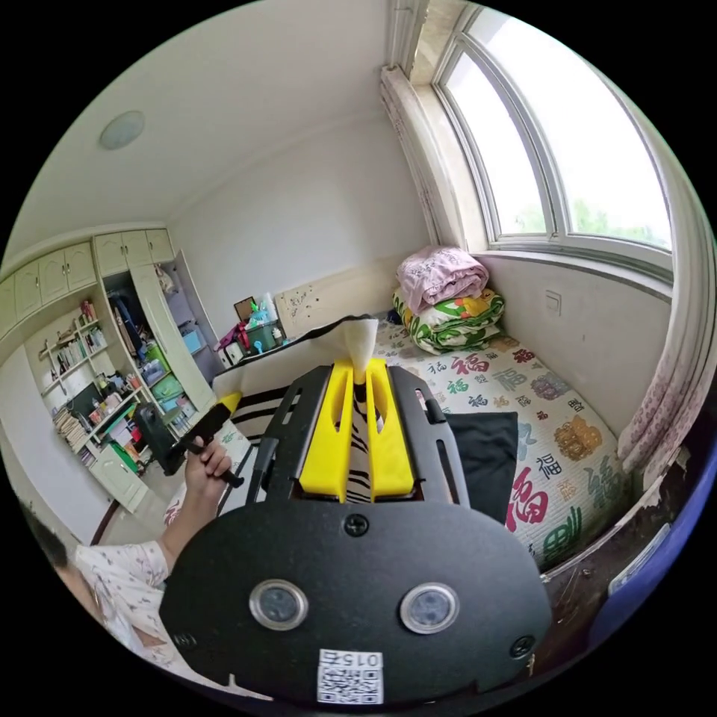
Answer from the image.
Q: what's the real distance the point at (346, 267) to the point at (180, 399)
Tell me briefly.
A: Around 3.36m, point to point.
Q: Could you estimate how far the point at (396, 462) is from the camera? Tell me briefly.
A: Looks like 0.06m.
Q: Ranking the point at (178, 319) and the point at (220, 216) by distance from the camera, which comes out farther? Tell me briefly.
A: Farther: the point at (178, 319)
Q: Report the depth value at the point at (180, 399). Answer in a sentence.
A: I'd say 2.72m.
Q: Quick one: how much further out is the point at (299, 312) than the point at (332, 253)? Tell me briefly.
A: Around 0.43m, I think.
Q: How far into the scene is the point at (346, 267), counting from the camera? Tell me briefly.
A: Roughly 2.77m.
Q: Distance from the point at (396, 462) to the point at (178, 319)? Answer in a sentence.
A: I'd say 4.39m.
